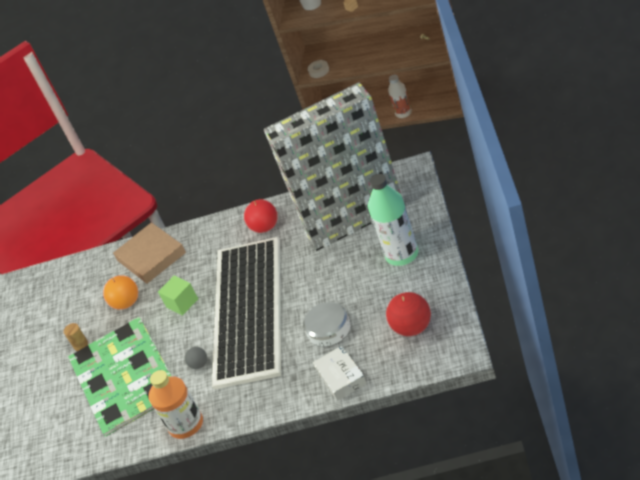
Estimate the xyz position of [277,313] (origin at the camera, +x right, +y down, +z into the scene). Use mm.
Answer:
(-81, 141, 2275)

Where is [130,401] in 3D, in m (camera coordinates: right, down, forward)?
(-0.355, 0.302, 2.224)

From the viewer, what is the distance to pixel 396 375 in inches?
83.00

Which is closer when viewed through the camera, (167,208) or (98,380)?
(98,380)

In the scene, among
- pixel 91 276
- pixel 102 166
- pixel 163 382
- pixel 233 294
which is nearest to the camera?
pixel 163 382

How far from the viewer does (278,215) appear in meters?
2.494

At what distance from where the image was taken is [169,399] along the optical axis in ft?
6.803

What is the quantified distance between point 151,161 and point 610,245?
5.430 ft

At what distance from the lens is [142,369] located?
2.274 meters

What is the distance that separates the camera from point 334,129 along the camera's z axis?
2223mm

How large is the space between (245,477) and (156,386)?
107.6cm

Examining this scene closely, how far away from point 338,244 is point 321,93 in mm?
1795

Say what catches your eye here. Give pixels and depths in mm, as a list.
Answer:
- box (339, 373): 2112 mm
- can (326, 324): 2192 mm

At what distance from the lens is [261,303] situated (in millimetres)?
2302

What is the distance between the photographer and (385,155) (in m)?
2.307

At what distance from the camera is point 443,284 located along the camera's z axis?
2.230 m

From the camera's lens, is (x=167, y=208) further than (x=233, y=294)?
Yes

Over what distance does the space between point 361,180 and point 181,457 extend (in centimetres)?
63.3
